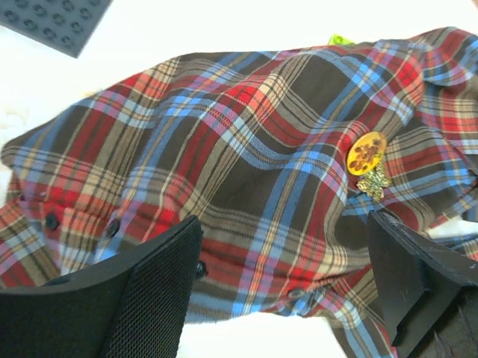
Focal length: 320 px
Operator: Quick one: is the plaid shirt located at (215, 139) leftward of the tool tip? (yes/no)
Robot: Yes
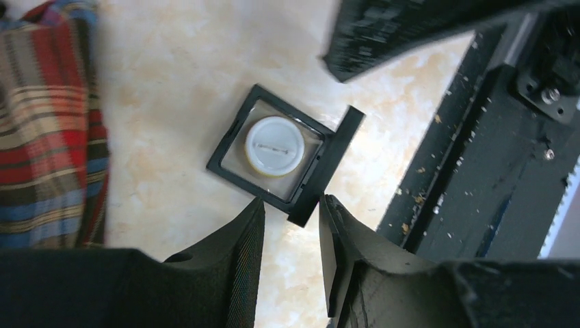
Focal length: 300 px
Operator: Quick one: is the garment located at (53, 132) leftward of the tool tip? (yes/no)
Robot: Yes
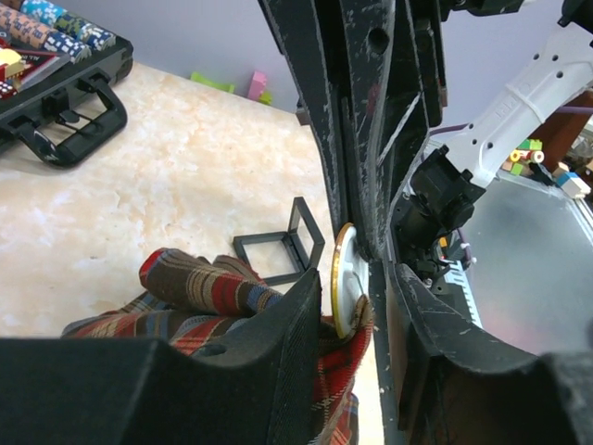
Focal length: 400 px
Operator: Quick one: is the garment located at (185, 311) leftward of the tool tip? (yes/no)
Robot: Yes
